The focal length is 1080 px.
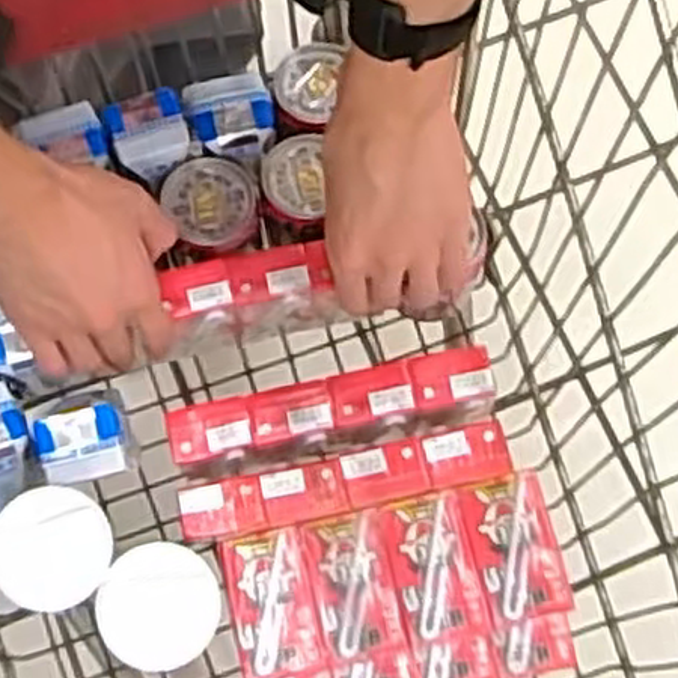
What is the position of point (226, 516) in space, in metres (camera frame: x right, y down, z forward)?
(-0.066, 0.104, 0.635)

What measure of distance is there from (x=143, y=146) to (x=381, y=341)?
208mm

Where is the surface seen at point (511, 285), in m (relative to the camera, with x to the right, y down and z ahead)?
(0.112, -0.035, 0.700)

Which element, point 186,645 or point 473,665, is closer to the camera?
point 186,645

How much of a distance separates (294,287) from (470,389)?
12.4 centimetres

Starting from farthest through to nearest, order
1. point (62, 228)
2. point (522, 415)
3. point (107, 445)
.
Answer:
point (522, 415) → point (107, 445) → point (62, 228)

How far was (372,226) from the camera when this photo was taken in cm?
58.3

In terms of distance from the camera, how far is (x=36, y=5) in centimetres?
59.1

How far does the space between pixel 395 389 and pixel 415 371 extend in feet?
0.05

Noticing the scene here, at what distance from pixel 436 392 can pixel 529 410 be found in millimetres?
93

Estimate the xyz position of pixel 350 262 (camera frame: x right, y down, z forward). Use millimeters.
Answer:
(6, -42, 593)

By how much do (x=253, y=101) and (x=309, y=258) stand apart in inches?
4.19

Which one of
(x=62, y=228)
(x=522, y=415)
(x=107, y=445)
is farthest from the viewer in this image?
(x=522, y=415)

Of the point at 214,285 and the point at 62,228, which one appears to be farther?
the point at 214,285

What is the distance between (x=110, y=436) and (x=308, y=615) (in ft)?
0.52

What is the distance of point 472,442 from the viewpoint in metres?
0.64

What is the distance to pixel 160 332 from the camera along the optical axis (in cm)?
63.5

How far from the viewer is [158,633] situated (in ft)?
1.91

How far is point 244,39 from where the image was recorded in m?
1.15

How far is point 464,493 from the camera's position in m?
0.65

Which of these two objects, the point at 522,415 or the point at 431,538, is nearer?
the point at 431,538

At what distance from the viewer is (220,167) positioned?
675 mm

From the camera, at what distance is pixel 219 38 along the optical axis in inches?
44.91
